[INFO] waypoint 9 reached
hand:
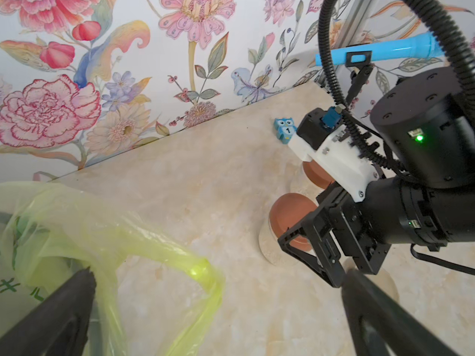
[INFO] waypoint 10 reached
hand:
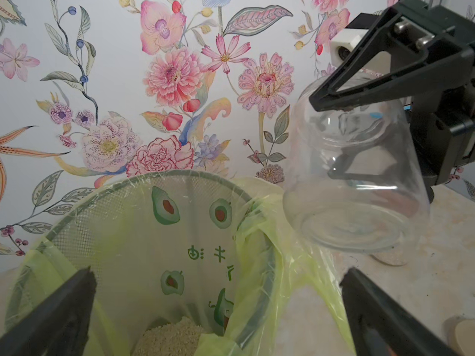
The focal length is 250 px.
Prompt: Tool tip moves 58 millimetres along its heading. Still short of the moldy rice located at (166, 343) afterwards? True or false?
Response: True

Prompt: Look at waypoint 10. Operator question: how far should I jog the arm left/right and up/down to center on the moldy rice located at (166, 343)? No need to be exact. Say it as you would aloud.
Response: Left by seventy-eight millimetres / down by three hundred thirty-two millimetres

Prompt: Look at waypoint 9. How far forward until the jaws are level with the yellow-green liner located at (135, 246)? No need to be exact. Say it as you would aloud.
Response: Eighty-nine millimetres

